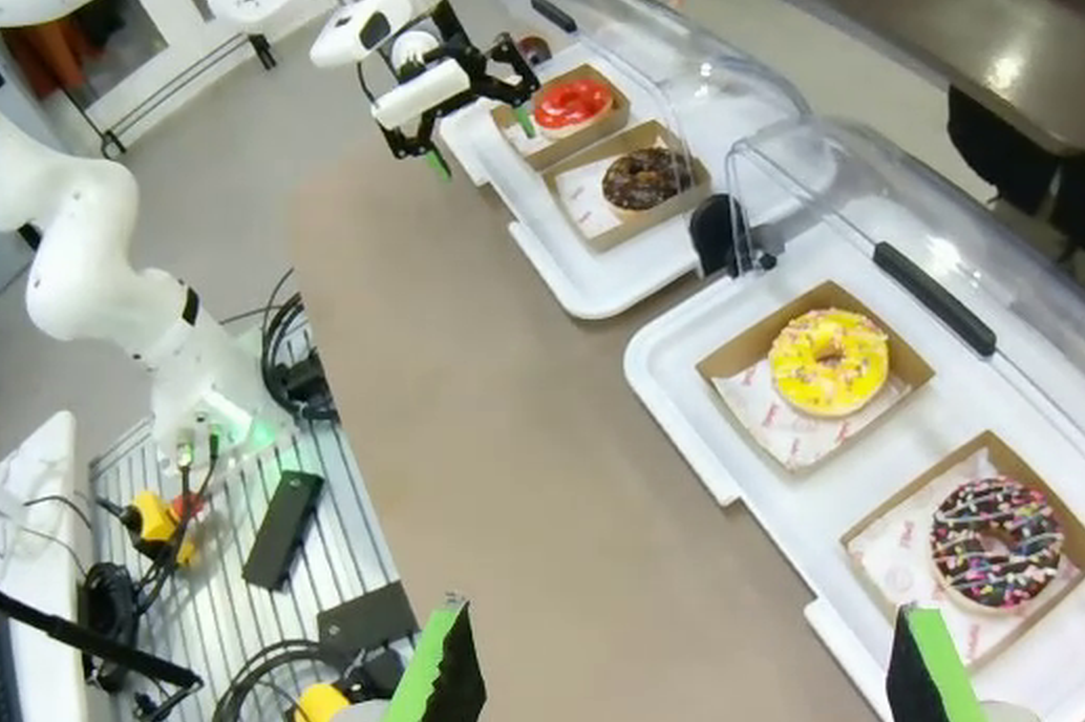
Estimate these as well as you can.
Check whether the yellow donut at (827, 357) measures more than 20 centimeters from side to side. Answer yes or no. No.
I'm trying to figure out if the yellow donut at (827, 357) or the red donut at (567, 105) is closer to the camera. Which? The yellow donut.
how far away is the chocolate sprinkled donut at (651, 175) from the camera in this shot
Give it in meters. 0.757 meters.
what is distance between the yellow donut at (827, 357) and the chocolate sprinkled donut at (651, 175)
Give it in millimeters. 295 millimeters.
